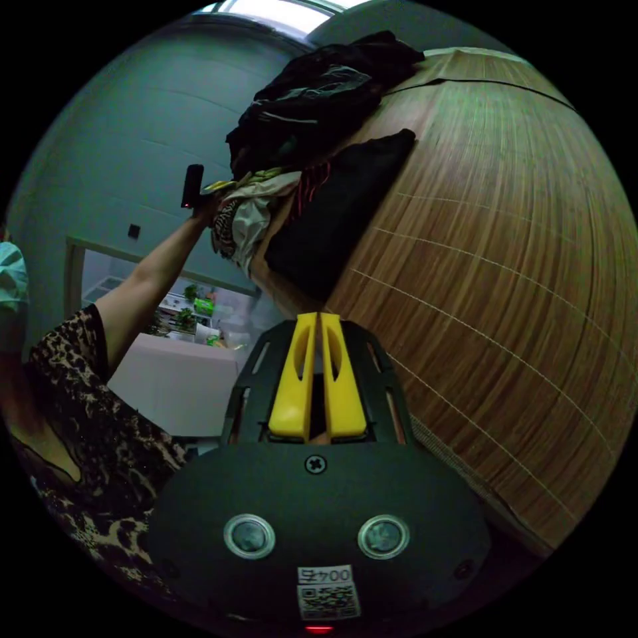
Operator: Depth check: which is nearer the camera, the surface at column 286, row 220 or the surface at column 379, row 251?
Robot: The surface at column 379, row 251
Operator: What is the distance between the surface at column 286, row 220 and the surface at column 379, row 251, measured point to point?
Robot: 283 mm
Operator: Give me the depth of the surface at column 340, row 171.
Robot: 314 mm
Operator: Length of the straight line joining the surface at column 409, row 326 and the surface at column 340, row 171?
Robot: 351 mm
Operator: How long would a straight line from the surface at column 275, row 182 to the surface at column 424, row 368 be?
Robot: 714 mm
Operator: Find out if the surface at column 424, row 368 is farther than 400 mm from the camera
Robot: No
Operator: What's the camera's distance to the surface at column 464, row 300?
Robot: 154 mm
Operator: Determine the additional camera distance of the surface at column 275, row 182 over the surface at column 409, row 326.
Robot: 342 mm
